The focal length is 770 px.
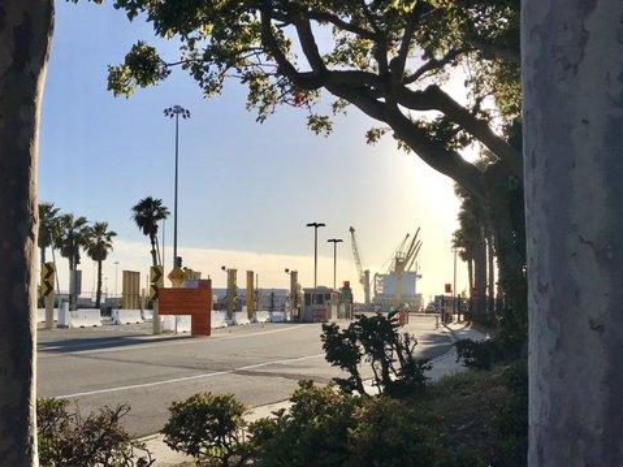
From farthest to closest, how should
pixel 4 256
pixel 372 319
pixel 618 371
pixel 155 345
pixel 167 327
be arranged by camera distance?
pixel 167 327 > pixel 155 345 > pixel 372 319 > pixel 4 256 > pixel 618 371

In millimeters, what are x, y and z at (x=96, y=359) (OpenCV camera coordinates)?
(-5710, 3357, 20624)

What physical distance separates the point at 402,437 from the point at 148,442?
504cm

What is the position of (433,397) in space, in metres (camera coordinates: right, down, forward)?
(1.50, 2.01, 9.50)

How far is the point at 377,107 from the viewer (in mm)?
11130

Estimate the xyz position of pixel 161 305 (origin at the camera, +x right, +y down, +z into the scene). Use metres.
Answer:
(-7.03, 3.36, 36.42)

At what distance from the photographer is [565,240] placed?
6.53ft

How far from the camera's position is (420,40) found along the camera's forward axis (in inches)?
484

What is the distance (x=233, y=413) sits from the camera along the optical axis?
650cm

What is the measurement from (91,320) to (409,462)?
41.6 meters

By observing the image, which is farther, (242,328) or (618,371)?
(242,328)

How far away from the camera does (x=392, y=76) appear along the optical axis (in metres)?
11.0

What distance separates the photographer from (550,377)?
2000mm

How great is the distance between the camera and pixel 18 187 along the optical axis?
13.0 ft

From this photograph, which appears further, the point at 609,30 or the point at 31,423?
the point at 31,423

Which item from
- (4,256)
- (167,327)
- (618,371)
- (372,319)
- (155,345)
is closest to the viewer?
(618,371)

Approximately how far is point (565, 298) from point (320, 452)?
10.7 ft

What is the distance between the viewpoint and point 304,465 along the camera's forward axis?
15.9ft

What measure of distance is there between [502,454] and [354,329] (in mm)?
3532

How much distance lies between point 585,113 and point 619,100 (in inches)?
3.4

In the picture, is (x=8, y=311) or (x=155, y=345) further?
(x=155, y=345)

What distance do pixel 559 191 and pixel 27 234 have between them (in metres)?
2.90

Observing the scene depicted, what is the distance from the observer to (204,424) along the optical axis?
6408mm
